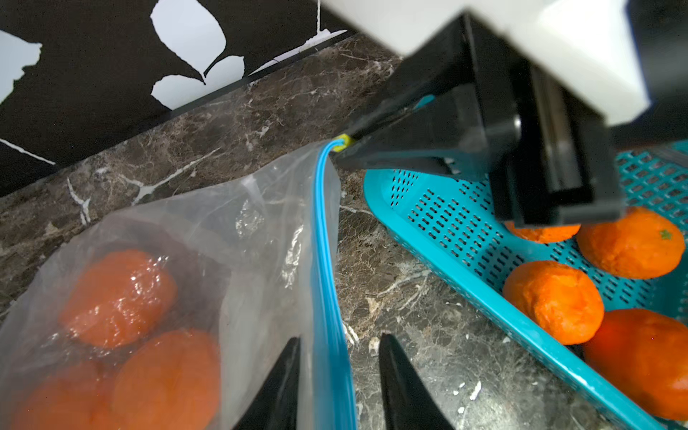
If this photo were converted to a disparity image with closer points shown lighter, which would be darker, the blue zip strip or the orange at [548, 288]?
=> the orange
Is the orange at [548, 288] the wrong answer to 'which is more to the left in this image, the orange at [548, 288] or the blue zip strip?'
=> yes
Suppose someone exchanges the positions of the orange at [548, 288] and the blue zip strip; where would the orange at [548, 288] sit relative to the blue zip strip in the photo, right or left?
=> left
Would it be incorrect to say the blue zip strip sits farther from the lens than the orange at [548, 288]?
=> yes
